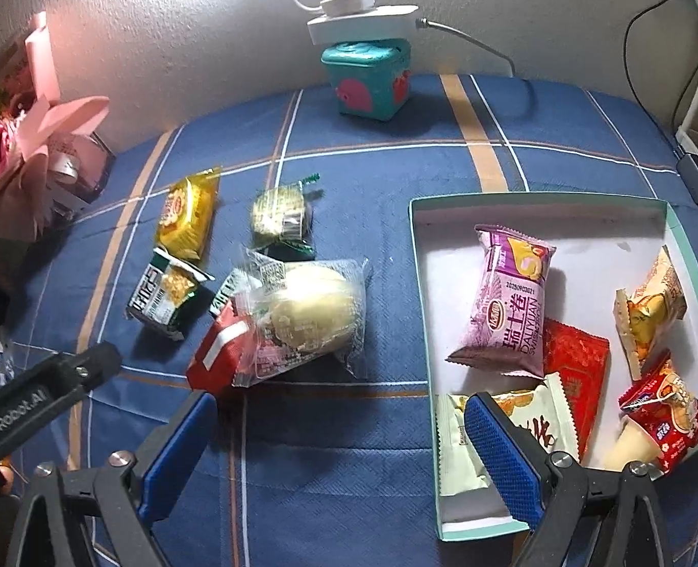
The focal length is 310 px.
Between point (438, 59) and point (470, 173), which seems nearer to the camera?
point (470, 173)

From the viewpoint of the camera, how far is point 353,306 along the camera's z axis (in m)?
0.189

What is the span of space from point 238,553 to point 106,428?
0.182m

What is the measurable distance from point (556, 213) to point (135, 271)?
428 millimetres

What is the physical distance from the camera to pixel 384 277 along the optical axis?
0.239 meters

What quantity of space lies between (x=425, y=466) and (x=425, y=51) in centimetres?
46.3

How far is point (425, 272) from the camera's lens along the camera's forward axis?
23.3cm

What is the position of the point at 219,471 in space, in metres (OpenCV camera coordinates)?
(-0.098, 0.142, 0.193)

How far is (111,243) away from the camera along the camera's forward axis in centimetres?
32.8

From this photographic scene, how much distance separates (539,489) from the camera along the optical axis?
56 mm

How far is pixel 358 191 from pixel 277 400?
0.627 feet

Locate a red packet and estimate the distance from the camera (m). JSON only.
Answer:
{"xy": [217, 351], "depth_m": 0.191}

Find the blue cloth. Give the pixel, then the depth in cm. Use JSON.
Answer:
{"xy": [332, 479], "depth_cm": 18.2}

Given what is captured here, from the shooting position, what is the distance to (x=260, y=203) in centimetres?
26.7

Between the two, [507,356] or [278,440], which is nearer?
[507,356]

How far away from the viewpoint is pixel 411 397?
7.81 inches

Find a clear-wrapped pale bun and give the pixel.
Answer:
[309, 318]

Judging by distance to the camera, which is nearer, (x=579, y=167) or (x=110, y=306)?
(x=579, y=167)

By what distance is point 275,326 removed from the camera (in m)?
0.170

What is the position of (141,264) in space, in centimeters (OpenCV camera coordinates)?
(-23.3, -2.4, 29.7)
